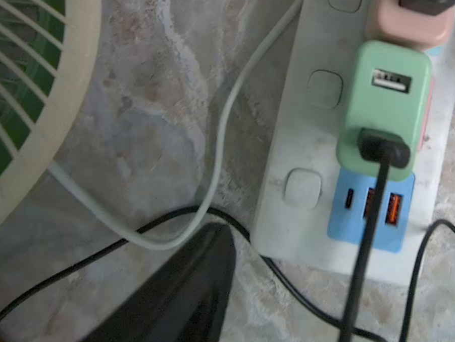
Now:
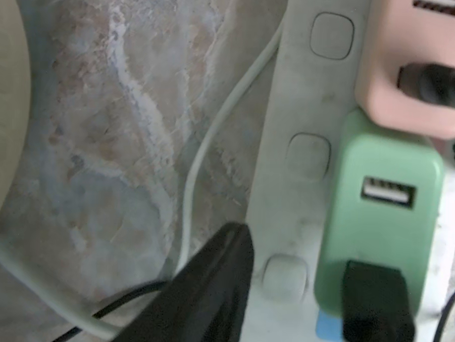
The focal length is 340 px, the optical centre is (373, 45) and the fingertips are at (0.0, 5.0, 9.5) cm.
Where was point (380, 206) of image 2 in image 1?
[385, 91]
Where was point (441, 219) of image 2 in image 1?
[431, 141]
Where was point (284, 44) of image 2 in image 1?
out of view
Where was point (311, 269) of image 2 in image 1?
[324, 182]
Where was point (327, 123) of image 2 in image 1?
[341, 62]
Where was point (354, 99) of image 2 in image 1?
[364, 36]
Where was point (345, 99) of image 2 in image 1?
[356, 42]
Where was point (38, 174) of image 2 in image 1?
[93, 111]
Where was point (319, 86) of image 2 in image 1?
[335, 32]
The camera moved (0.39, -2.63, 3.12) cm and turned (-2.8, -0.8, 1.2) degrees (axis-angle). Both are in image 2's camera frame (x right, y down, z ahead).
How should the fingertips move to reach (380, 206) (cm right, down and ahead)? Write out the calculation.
Same point in image 1: (385, 91)
Lens distortion: small
Corrected for the turn = (385, 91) rotated by (2.8, 0.8, -1.2) degrees = (390, 74)
Parallax in y = 74 − 206 = -132 px
Pixels from centre = 74 − 45 = 29 px
Depth = (focal length × move down − pixels from centre × move ahead) ÷ parallax = (340 × (-2.63) − 29 × 3.12) ÷ (-132) = (-894.2 − 90.48) ÷ (-132) = -984.68 ÷ (-132) = 7.5 cm
Right of the camera ≈ 0.1 cm
Down from the camera ≈ 3.3 cm
From the fingertips = (right, down, depth) − fingertips = (0.1, 3.3, 7.5) − (0.0, 5.0, 9.5) = (0.1, -1.7, -2.0) cm
If I closed now, would that point be between the fingertips? no
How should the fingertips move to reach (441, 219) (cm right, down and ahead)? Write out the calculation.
Same point in image 1: (431, 141)
Lens distortion: small
Corrected for the turn = (431, 141) rotated by (2.8, 0.8, -1.2) degrees = (437, 122)
Parallax in y = 122 − 219 = -97 px
Pixels from centre = 122 − 45 = 77 px
Depth = (focal length × move down − pixels from centre × move ahead) ÷ parallax = (340 × (-2.63) − 77 × 3.12) ÷ (-97) = (-894.2 − 240.24) ÷ (-97) = -1134.44 ÷ (-97) = 11.7 cm
Right of the camera ≈ 2.3 cm
Down from the camera ≈ 5.6 cm
From the fingertips = (right, down, depth) − fingertips = (2.3, 5.6, 11.7) − (0.0, 5.0, 9.5) = (2.3, 0.6, 2.2) cm
If I closed now, would that point be between the fingertips? no
